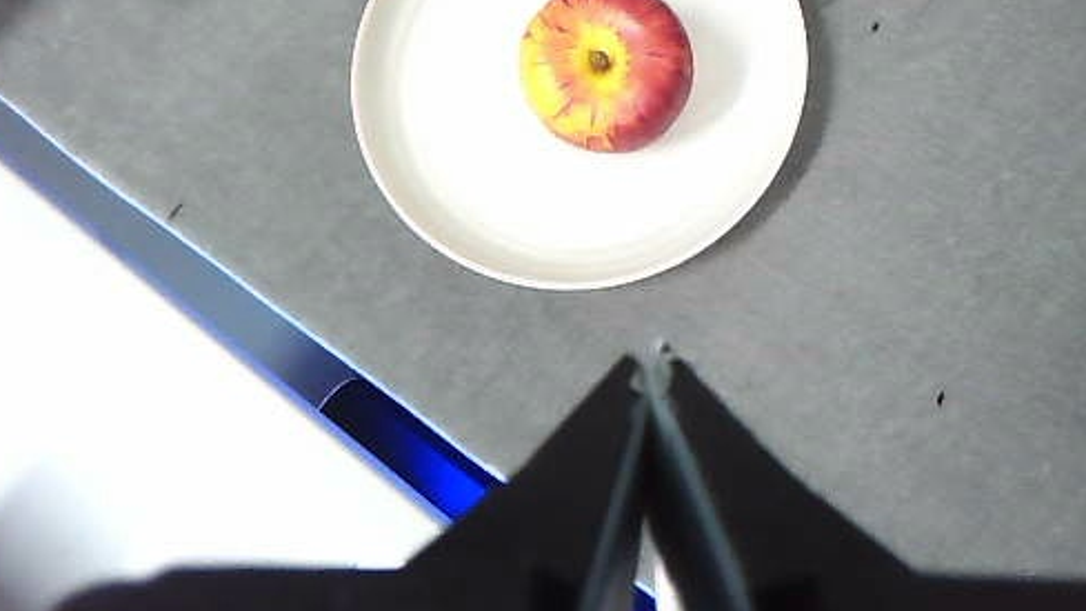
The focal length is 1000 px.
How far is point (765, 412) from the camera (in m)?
0.413
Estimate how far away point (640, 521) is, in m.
0.113
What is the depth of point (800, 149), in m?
0.441
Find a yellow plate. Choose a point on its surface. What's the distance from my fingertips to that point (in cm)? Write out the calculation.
Where the fingertips would meet: pixel (660, 376), depth ≈ 13.4 cm
Yellow plate: pixel (456, 165), depth ≈ 44.3 cm
Ahead = object depth − fingertip depth = 44.3 − 13.4 = 30.9 cm
Right of the fingertips ≈ -9.1 cm
Down from the fingertips ≈ -3.4 cm
Distance = √(ahead² + right² + down²) = √(30.9² + (-9.1)² + (-3.4)²) = 32.4 cm
